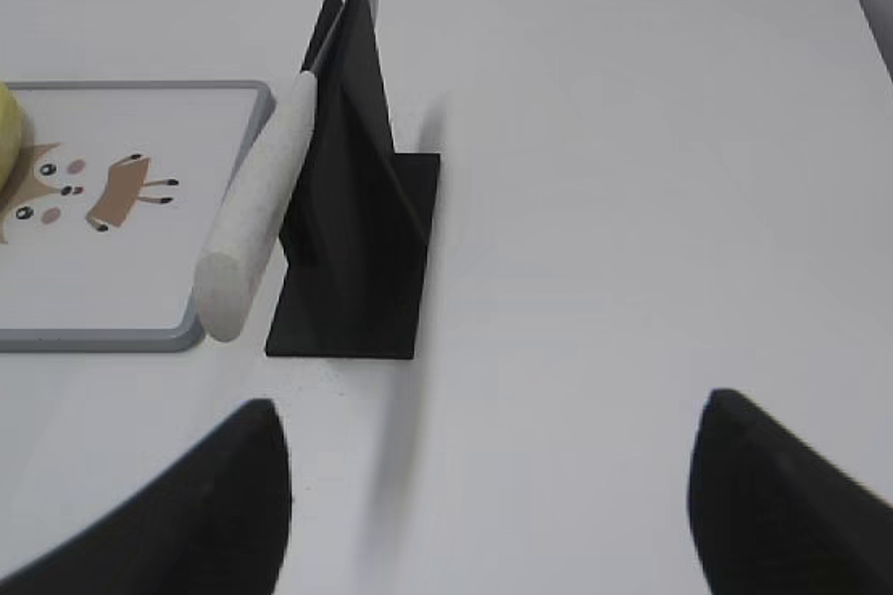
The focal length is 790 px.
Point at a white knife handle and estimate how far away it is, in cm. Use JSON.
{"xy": [237, 245], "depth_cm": 26.7}
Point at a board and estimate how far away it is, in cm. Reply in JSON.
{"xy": [95, 229], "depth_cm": 47.1}
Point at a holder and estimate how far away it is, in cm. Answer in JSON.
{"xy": [360, 216], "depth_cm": 41.0}
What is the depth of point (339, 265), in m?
0.373
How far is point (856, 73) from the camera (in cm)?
55.3
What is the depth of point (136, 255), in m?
0.458
